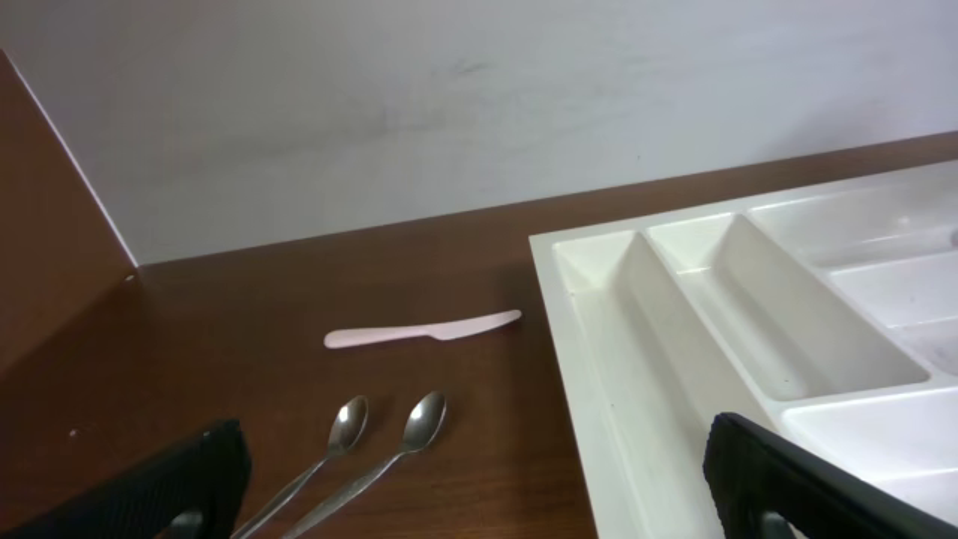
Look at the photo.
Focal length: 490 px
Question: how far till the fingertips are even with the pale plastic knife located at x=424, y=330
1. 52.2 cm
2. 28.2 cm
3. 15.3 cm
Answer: 2

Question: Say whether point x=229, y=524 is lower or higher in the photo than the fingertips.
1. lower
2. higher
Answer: 1

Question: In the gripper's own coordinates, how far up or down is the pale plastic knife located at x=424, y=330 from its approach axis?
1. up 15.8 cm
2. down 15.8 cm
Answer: 2

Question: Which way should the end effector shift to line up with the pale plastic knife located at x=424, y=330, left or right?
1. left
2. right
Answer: 1

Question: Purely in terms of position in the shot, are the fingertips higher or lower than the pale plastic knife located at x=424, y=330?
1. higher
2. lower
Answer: 2

